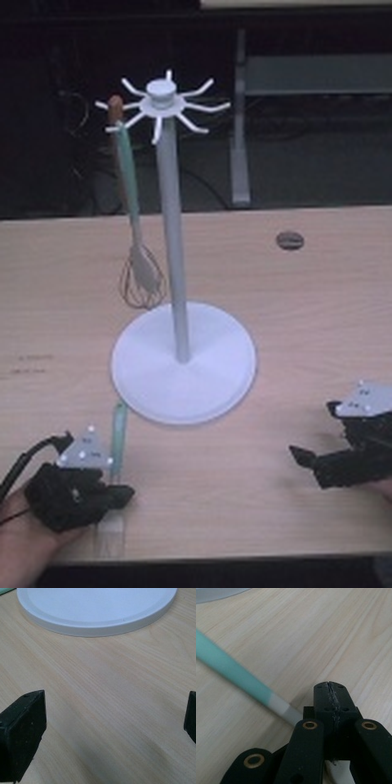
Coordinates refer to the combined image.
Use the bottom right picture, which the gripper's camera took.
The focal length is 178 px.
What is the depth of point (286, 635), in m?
0.127
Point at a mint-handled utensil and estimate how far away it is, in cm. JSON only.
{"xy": [216, 659], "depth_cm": 11.0}
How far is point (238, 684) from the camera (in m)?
0.108
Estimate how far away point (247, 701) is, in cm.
10.8
